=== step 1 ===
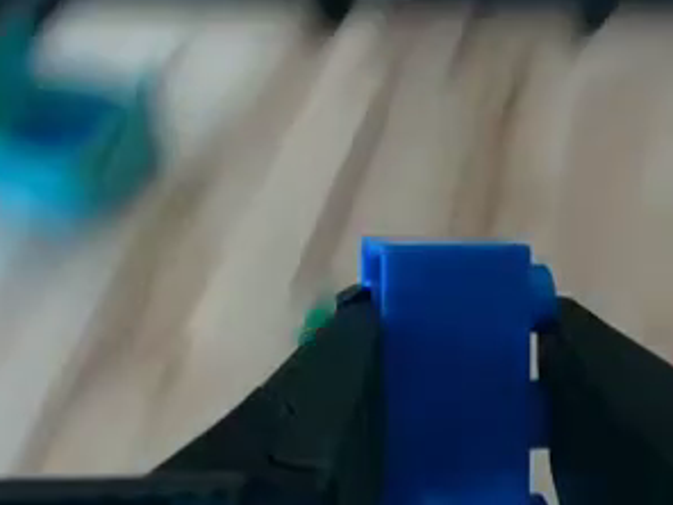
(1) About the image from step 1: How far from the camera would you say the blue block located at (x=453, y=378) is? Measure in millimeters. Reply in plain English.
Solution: That's 89 mm.
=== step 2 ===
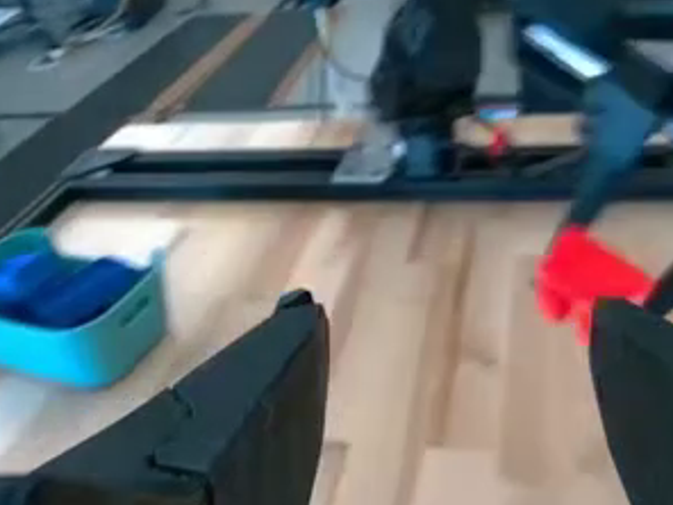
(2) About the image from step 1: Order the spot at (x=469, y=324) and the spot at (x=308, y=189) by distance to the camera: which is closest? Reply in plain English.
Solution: The spot at (x=469, y=324), by the look of it.
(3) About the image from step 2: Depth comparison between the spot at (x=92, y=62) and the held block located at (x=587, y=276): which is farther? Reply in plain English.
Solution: I'd go with the spot at (x=92, y=62).
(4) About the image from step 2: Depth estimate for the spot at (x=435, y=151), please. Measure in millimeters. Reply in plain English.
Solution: Roughly 664 mm.
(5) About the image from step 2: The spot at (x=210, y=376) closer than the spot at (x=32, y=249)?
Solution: yes
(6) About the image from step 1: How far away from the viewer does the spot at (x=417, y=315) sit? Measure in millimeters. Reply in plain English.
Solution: I'd say 90 mm.
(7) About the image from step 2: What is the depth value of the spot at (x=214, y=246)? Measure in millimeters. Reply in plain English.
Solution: The camera is 654 mm from the spot at (x=214, y=246).
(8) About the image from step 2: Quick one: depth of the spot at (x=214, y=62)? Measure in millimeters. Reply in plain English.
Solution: Roughly 3548 mm from the viewpoint.
